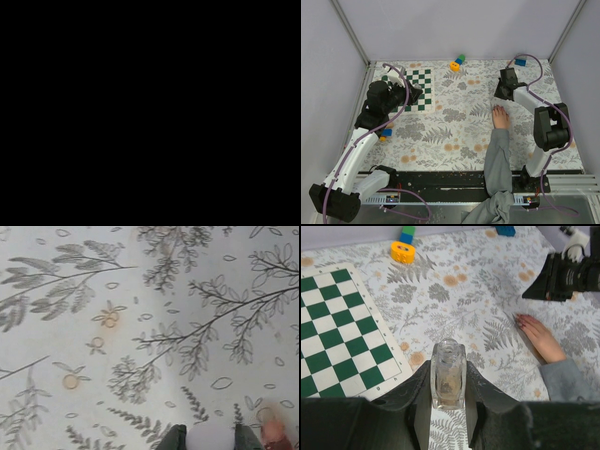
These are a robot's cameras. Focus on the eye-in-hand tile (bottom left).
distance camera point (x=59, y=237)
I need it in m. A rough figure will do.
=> 0.23 m
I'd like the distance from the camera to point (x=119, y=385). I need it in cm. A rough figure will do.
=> 23 cm
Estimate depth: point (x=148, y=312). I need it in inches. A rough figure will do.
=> 9 in
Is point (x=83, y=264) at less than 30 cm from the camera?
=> Yes
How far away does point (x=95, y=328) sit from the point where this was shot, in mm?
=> 232 mm
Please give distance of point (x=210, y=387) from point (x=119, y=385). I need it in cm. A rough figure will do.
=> 5 cm
